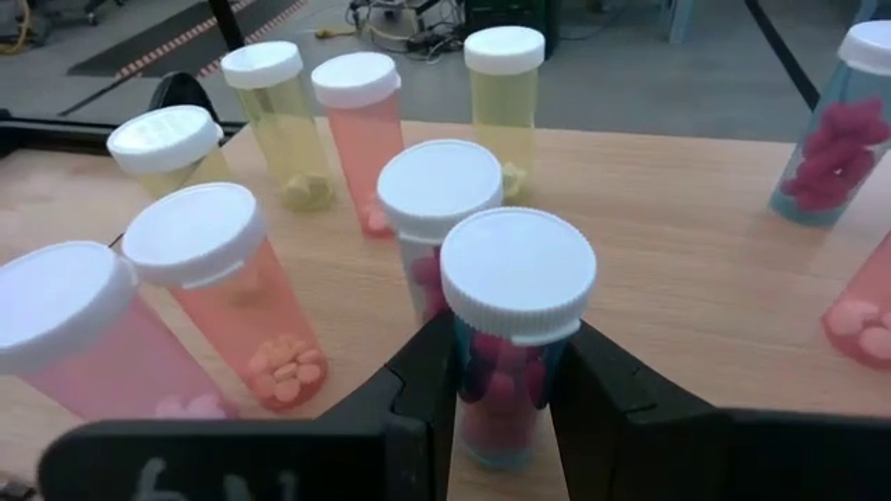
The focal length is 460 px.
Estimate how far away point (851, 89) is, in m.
0.137
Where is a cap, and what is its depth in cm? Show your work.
Position in the image: (518, 262)
Edge pixels: (442, 246), (587, 298)
Apparent size = sqrt((587 - 442)**2 + (298 - 246)**2) = 154 px
Real size ~ 2.8 cm
Distance = focal length * real size / apparent size = 460 * 2.8 / 154 = 8.4 cm
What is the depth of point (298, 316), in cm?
12.3
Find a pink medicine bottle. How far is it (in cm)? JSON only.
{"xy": [196, 245], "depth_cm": 9.3}
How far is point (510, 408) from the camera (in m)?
0.098
